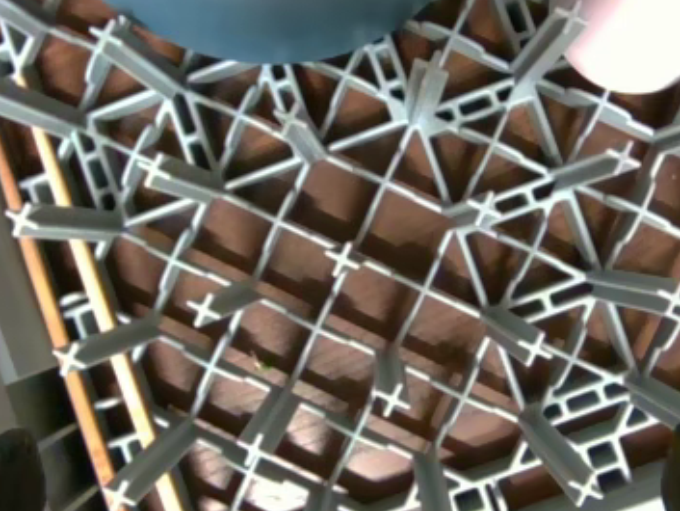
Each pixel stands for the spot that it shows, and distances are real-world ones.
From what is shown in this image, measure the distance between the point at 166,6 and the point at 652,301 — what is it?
217mm

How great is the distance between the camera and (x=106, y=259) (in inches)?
12.64

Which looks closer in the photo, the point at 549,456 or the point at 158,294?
the point at 549,456

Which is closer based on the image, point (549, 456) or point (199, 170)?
point (549, 456)

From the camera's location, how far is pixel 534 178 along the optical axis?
11.82 inches

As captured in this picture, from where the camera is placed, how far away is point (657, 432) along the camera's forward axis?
30.0 centimetres

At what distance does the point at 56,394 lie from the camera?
30.5 cm

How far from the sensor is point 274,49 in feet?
0.816

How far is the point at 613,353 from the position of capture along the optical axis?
0.301m

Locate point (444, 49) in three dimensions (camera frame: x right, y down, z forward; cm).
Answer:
(4.8, -9.5, 28.6)

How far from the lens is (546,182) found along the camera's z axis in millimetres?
290

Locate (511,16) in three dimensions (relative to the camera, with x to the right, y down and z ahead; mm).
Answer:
(83, -115, 297)

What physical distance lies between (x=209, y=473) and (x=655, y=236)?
0.254m

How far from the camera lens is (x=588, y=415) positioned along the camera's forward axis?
0.300 metres

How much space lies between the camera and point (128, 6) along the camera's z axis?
239 millimetres

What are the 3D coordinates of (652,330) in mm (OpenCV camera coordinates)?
(152, 36, 299)

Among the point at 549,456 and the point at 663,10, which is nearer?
the point at 663,10

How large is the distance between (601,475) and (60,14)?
13.87 inches

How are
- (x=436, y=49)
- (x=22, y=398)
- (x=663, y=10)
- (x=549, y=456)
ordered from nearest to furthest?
1. (x=663, y=10)
2. (x=549, y=456)
3. (x=22, y=398)
4. (x=436, y=49)

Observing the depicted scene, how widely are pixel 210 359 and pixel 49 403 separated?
0.078 meters

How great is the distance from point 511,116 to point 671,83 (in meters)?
0.071

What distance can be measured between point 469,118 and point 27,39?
0.222 metres

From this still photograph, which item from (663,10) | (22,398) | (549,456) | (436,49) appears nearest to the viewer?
(663,10)
